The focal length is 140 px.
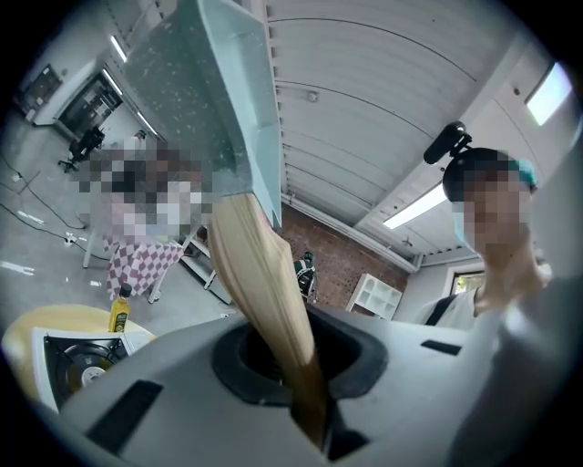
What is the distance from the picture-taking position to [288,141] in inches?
77.76

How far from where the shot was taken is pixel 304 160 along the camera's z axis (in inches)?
84.86

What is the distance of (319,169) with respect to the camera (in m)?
2.190

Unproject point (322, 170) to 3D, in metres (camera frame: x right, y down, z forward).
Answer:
(0.506, -1.101, 2.172)

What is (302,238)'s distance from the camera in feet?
9.205

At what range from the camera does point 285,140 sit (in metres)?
1.973

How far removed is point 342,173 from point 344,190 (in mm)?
363

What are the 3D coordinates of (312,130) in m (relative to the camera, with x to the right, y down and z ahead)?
(0.282, -1.419, 1.596)

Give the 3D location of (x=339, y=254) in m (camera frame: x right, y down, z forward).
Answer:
(0.950, 0.405, 2.664)

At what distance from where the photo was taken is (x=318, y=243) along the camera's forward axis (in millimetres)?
2758

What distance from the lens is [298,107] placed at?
52.57 inches

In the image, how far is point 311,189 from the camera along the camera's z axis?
108.21 inches

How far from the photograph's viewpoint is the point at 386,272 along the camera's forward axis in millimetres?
2514
